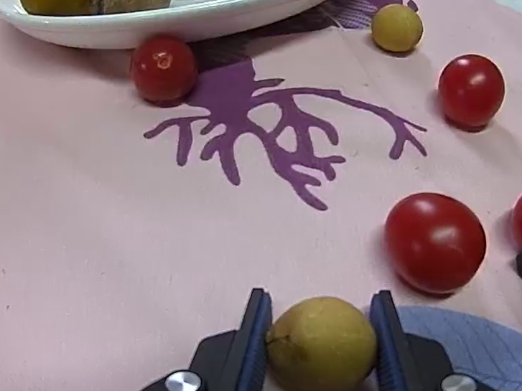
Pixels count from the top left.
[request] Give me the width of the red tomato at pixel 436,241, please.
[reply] 0.031 m
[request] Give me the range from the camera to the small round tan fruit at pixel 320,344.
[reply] 0.098 m
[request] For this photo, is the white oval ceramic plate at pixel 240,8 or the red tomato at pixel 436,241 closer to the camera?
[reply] the red tomato
